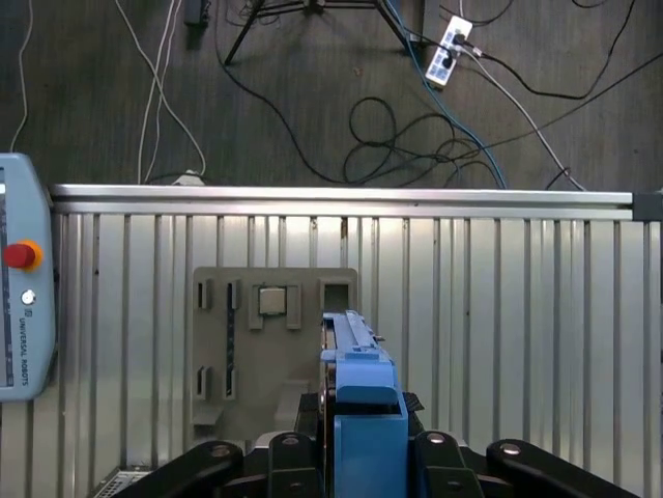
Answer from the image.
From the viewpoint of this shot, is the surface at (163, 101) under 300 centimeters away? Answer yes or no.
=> yes
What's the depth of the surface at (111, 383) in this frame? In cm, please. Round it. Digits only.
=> 52
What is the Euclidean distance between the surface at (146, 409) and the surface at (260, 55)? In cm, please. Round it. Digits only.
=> 122
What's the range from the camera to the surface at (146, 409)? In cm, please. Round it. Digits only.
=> 52
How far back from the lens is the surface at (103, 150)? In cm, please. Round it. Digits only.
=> 138
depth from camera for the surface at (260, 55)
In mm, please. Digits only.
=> 1382
